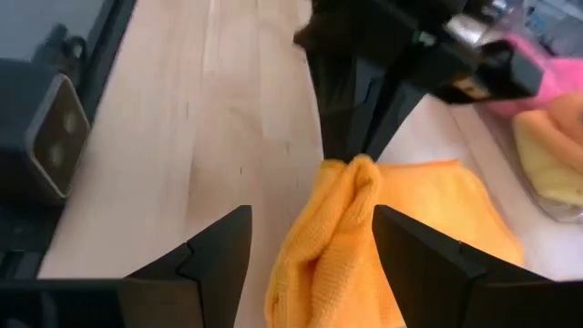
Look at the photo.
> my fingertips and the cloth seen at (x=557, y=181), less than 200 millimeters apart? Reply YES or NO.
NO
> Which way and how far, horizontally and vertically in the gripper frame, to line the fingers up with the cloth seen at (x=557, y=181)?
252 millimeters to the right, 60 millimeters down
